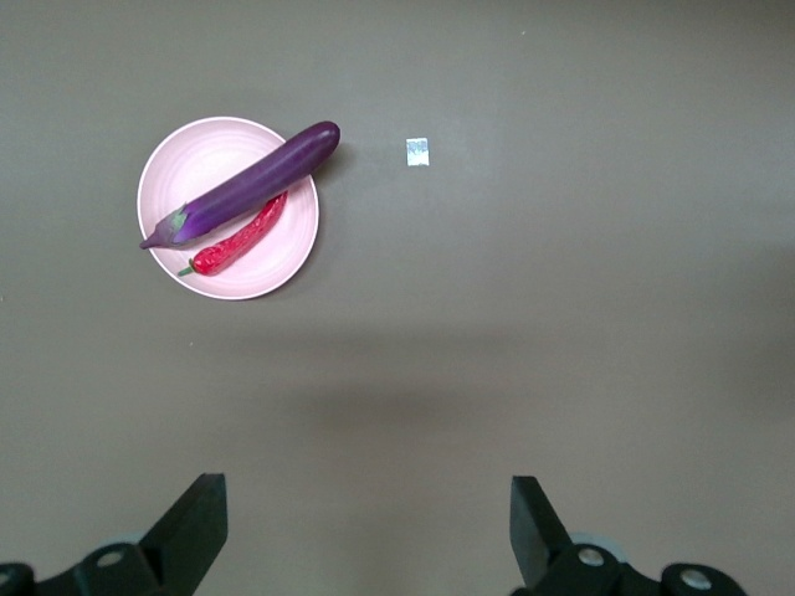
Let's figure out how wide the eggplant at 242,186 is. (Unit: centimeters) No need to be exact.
4 cm
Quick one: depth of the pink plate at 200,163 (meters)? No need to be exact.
0.54 m
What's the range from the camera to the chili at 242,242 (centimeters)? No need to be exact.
54 cm
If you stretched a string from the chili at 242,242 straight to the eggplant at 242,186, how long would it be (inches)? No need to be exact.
3 in
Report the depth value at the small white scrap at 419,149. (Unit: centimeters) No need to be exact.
55 cm
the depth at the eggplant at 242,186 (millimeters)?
494 mm
